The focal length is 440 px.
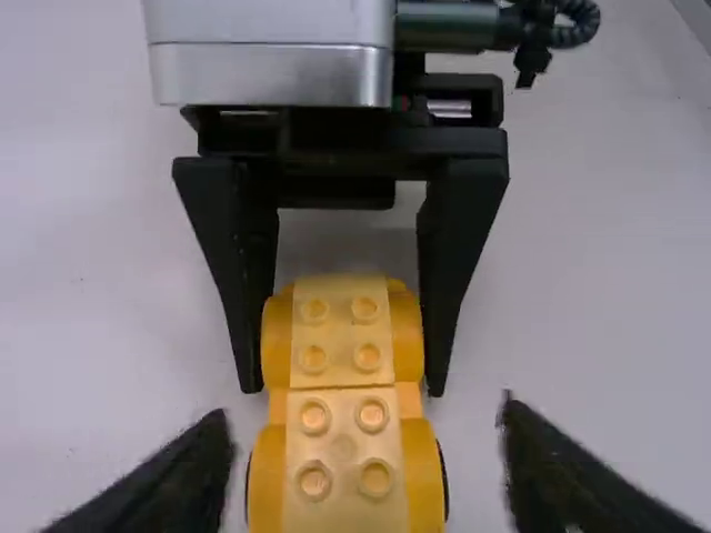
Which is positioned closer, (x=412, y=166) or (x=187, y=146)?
(x=412, y=166)

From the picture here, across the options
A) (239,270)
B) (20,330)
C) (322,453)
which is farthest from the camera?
(20,330)

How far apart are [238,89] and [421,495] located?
0.108 m

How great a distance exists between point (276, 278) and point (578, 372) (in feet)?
0.438

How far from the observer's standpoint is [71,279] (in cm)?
19.6

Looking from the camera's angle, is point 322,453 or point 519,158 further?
point 519,158

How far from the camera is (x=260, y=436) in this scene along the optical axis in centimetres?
12.1

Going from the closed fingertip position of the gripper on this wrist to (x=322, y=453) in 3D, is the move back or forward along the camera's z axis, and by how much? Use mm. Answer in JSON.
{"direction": "forward", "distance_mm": 19}

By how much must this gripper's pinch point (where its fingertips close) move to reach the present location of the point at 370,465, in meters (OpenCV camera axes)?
(0.001, 0.017, 0.019)

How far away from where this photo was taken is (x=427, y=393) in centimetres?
16.9

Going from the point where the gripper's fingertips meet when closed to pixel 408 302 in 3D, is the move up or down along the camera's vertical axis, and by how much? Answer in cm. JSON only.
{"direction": "up", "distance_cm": 2.4}

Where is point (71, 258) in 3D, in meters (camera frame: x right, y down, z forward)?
(-0.138, -0.006, 0.202)

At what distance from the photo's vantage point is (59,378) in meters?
0.171

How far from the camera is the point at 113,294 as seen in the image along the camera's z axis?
19.1cm

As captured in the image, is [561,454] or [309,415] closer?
[561,454]

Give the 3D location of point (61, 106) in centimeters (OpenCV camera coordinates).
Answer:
(-18.4, -10.0, 26.0)

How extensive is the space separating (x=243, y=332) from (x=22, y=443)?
97mm

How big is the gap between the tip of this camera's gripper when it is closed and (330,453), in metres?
0.025

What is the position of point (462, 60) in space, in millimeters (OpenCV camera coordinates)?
(64, -138, 283)

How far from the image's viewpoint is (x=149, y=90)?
0.268m

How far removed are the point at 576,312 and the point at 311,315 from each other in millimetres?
119

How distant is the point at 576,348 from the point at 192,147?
21.9cm

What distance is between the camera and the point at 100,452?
15.7 centimetres

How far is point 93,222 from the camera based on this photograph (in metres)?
0.213

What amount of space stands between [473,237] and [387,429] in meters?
0.062

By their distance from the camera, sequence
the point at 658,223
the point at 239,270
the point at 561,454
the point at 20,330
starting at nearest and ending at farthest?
the point at 561,454 → the point at 239,270 → the point at 20,330 → the point at 658,223

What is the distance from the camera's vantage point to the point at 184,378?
17.2cm
